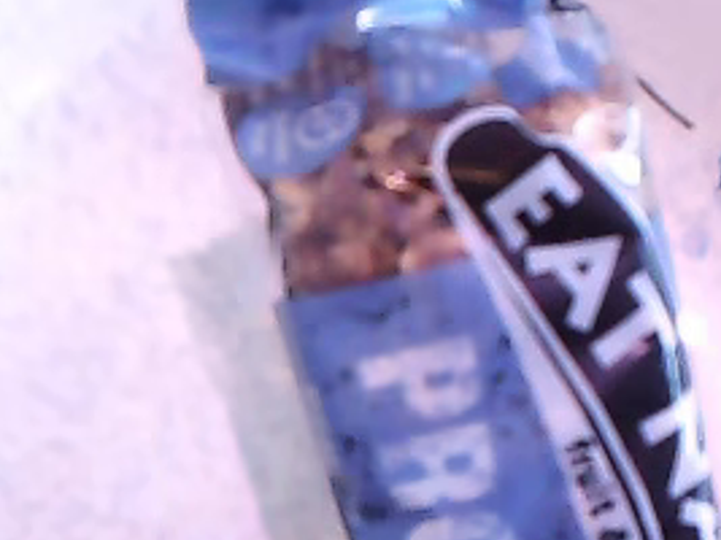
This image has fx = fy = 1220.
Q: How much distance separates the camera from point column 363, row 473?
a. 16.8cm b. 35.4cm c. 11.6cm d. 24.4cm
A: c.
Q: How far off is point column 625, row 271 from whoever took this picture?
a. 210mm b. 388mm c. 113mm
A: c.
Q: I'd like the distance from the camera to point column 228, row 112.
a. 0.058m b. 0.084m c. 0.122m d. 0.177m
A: c.
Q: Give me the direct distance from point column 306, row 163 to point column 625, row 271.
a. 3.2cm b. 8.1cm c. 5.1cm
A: a.
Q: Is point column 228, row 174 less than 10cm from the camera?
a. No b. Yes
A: a.
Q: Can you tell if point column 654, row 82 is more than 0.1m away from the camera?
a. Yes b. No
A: a.
